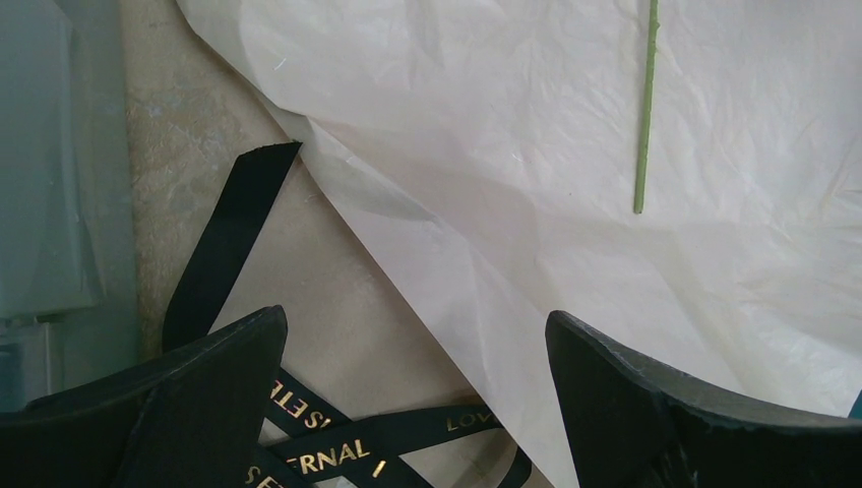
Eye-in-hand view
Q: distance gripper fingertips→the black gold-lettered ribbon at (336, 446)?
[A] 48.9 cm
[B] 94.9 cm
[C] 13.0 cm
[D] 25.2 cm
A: [C] 13.0 cm
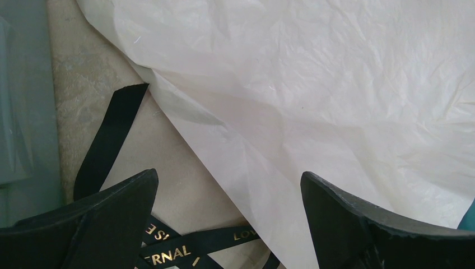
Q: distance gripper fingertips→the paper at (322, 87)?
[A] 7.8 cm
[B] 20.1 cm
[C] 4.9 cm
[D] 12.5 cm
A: [B] 20.1 cm
